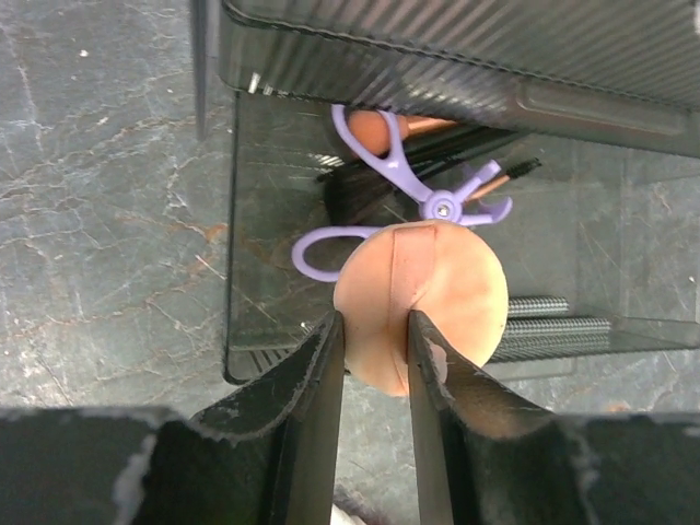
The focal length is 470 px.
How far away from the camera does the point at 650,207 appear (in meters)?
0.289

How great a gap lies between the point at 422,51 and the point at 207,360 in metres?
0.157

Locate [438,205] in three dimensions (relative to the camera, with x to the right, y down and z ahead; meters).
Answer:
(0.041, -0.026, 0.215)

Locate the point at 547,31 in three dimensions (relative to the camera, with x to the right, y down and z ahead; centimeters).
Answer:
(4.6, -5.4, 10.7)

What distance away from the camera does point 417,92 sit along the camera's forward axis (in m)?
0.154

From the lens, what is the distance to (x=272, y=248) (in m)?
0.220

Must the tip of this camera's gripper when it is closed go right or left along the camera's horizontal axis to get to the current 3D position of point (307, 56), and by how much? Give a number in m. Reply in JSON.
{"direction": "left", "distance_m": 0.019}

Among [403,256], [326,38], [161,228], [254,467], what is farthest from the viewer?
[161,228]

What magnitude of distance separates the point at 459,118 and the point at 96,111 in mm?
147

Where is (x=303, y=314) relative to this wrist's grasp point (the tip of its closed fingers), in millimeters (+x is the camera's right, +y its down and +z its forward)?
(-29, 6, 76)

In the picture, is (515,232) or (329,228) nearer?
(329,228)

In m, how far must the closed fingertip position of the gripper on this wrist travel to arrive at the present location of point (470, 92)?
0.081

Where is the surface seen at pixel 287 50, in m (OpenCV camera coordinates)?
(-0.017, -0.056, 0.126)

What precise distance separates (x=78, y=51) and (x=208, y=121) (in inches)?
2.16

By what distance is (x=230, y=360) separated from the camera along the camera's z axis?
0.708ft

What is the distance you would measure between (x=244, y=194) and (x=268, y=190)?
1.1cm

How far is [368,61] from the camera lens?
0.132m

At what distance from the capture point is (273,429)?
2.18 inches

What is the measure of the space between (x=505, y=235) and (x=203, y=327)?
0.535ft

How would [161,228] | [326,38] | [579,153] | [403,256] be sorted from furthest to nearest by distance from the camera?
[579,153] → [161,228] → [403,256] → [326,38]

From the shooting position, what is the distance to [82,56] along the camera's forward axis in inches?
7.75

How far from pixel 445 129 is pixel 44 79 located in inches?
6.72

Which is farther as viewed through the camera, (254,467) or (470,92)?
(470,92)

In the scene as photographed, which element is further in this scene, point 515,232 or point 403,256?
point 515,232

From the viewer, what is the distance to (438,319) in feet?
0.466

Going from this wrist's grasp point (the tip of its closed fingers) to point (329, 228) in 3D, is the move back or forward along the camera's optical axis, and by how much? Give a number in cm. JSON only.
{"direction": "forward", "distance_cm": 6.4}

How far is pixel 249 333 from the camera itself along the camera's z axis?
8.58 inches
